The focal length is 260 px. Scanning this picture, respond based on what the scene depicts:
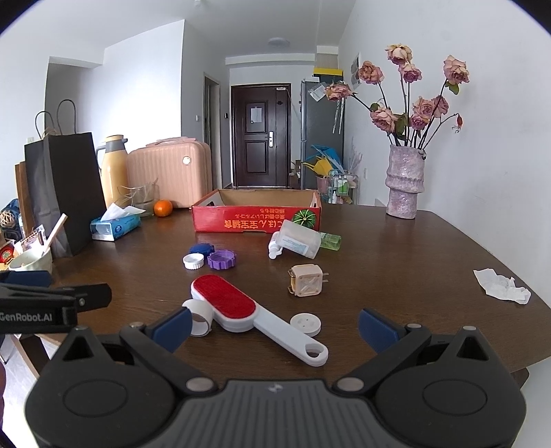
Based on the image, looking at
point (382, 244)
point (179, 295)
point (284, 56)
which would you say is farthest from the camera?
point (284, 56)

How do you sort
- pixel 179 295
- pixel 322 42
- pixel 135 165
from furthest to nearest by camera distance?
pixel 322 42
pixel 135 165
pixel 179 295

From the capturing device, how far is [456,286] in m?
0.403

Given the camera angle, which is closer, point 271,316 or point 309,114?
point 271,316

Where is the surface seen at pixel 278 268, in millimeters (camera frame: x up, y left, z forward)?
(-37, -4, 478)

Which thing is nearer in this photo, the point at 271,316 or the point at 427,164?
the point at 271,316

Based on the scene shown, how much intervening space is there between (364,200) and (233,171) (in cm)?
361.2

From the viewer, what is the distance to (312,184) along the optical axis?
3302mm

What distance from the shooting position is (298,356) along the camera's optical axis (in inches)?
10.44

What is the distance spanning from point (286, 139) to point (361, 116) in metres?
2.873

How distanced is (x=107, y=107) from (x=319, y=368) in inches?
154.75

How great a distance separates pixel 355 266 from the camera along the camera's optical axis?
1.592 ft

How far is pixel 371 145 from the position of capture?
6.042ft

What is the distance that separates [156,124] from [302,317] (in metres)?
3.257

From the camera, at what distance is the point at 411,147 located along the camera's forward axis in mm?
681

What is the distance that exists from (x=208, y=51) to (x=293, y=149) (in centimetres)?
251.3

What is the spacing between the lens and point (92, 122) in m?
2.659

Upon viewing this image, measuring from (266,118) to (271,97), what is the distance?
17.53 inches

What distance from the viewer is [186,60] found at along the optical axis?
2454 mm

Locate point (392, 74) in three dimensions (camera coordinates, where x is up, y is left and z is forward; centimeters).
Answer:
(109.1, -72.5, 120.2)

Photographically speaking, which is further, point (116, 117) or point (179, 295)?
point (116, 117)

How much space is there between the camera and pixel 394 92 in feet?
4.043

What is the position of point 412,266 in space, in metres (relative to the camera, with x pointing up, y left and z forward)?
(-0.035, -0.282, 0.481)
